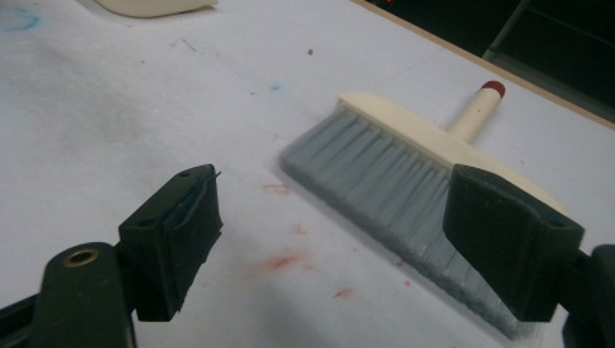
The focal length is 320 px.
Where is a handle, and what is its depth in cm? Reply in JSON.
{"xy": [470, 121], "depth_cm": 23.6}
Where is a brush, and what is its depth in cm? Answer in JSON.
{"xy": [374, 157], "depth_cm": 19.3}
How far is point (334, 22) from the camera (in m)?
0.378
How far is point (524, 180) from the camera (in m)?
0.197
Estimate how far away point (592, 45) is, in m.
1.250
